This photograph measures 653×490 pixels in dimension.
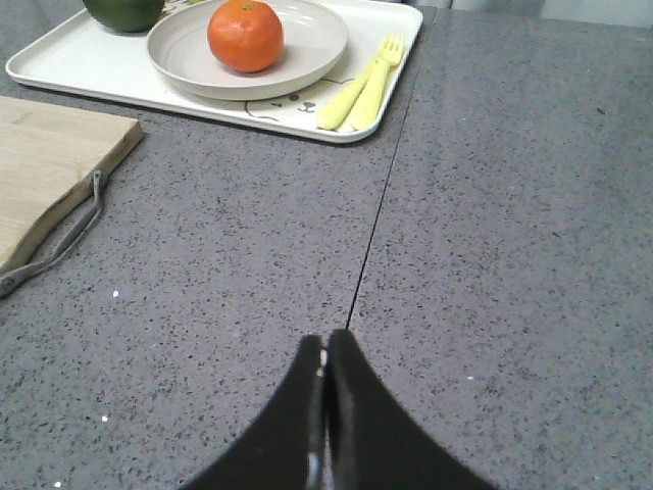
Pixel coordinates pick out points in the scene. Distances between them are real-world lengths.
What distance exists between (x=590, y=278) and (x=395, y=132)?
0.644 feet

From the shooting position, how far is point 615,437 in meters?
0.256

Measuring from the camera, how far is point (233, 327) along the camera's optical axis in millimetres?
304

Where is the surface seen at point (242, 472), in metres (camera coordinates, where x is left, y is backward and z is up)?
(0.010, -0.065, -0.030)

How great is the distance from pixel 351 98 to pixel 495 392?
0.953 ft

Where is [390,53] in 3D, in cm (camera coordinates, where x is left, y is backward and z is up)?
(-6.8, -51.0, 18.1)

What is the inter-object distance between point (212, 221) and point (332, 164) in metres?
0.109

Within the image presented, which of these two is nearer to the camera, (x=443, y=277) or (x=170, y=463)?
(x=170, y=463)

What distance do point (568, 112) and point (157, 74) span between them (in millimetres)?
395

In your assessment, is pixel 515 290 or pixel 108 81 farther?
pixel 108 81

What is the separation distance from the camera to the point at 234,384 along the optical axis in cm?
27.9

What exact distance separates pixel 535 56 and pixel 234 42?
31.1 cm

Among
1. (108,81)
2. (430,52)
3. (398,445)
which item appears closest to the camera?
(398,445)

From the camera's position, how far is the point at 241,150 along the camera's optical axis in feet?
1.391

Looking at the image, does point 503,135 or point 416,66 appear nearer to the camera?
point 503,135

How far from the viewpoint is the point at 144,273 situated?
1.093 feet

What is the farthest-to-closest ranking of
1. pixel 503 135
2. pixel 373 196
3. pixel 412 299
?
pixel 503 135, pixel 373 196, pixel 412 299

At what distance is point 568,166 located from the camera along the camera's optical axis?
15.97 inches

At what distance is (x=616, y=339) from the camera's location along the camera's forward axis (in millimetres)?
295

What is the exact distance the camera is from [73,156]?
393 mm

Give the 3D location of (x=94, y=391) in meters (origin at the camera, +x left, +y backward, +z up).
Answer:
(0.125, -0.277, -0.087)

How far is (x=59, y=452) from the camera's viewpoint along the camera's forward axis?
25.5 centimetres
